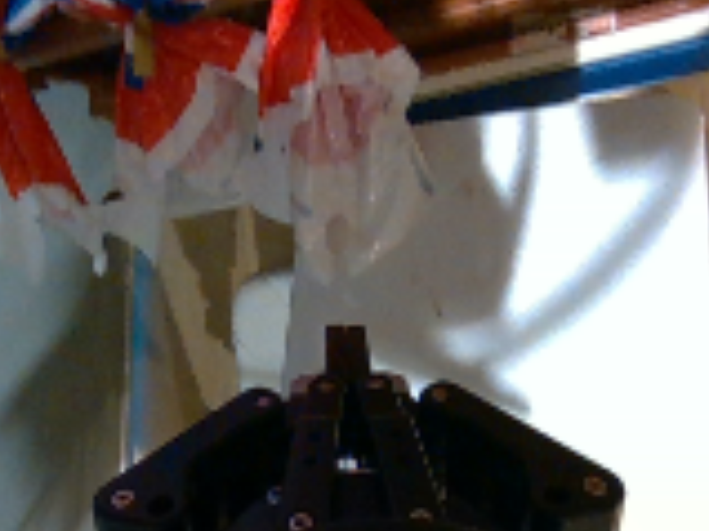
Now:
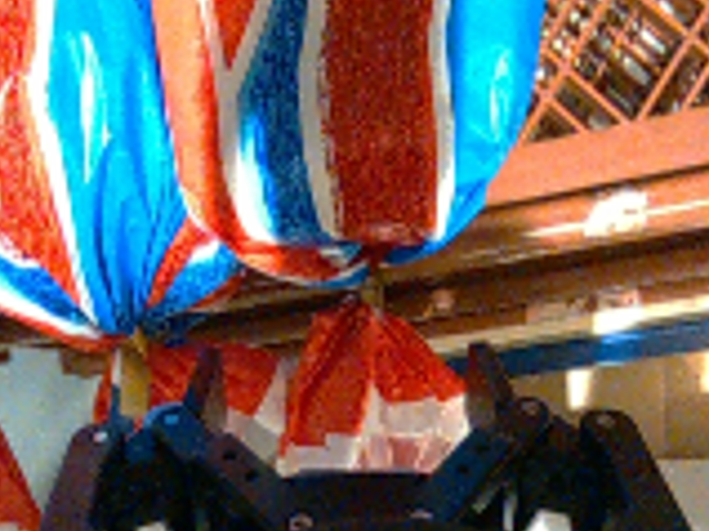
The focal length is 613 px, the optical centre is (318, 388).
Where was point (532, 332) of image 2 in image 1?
[516, 65]
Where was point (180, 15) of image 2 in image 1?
out of view
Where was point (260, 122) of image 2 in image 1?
out of view
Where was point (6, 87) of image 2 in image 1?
out of view
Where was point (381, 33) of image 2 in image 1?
out of view
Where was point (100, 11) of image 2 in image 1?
out of view
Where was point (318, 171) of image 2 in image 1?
out of view
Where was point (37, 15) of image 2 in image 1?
out of view
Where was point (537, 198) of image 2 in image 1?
out of view
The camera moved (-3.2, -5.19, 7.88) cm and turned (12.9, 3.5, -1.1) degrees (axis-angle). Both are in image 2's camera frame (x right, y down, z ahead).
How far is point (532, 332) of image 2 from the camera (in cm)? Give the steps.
Same point in image 1: (516, 65)
Lens distortion: too large to triangulate
Depth by eye ≈ 51.2 cm
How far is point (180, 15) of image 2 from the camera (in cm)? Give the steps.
Same point in image 1: out of view, so can't triangulate
Depth by eye ≈ 14.8 cm
